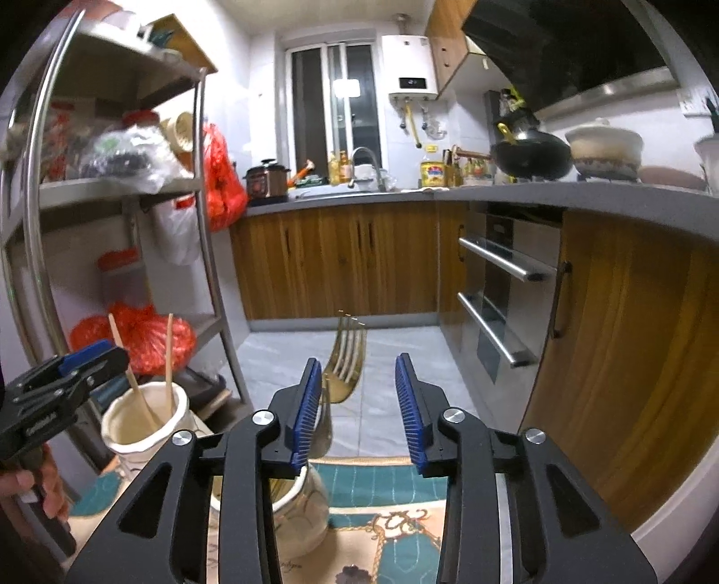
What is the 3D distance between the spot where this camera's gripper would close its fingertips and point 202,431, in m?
0.148

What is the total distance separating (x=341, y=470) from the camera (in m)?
0.241

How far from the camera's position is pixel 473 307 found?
0.885 m

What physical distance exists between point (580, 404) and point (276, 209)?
1.545 m

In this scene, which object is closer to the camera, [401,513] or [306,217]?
[401,513]

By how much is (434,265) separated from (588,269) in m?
1.192

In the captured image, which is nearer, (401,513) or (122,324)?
(401,513)

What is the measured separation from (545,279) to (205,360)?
4.196ft

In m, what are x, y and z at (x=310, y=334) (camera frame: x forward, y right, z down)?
(1.667, -0.302, 0.229)

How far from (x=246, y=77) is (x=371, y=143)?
1144 mm

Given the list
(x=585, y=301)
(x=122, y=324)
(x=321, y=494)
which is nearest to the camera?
(x=321, y=494)

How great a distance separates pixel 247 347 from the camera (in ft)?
5.126

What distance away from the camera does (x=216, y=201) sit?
3.834 feet

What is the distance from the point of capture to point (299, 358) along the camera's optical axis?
4.655 ft

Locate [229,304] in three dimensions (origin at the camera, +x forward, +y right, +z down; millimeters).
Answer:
(1510, -770, 48)

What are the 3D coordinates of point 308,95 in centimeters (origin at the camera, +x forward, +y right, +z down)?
(177.4, -42.0, -162.8)

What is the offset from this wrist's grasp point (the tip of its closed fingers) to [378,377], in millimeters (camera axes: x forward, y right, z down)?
(1101, 81, 334)

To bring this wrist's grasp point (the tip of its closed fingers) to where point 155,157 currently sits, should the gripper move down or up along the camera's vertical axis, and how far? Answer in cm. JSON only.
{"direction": "up", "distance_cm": 34.5}

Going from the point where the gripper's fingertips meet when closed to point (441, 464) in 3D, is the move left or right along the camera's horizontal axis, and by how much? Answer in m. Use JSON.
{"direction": "right", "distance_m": 0.021}

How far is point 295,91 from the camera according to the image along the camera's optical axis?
69.31 inches

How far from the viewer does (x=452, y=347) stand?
1305 mm

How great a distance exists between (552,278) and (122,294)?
108.6cm

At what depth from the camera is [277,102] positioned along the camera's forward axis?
5.343 feet

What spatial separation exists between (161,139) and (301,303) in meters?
1.266

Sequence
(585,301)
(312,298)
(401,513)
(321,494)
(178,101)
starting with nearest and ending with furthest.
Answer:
(321,494) → (401,513) → (585,301) → (178,101) → (312,298)

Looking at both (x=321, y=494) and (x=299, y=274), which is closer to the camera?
(x=321, y=494)

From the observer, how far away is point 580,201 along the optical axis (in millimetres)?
300
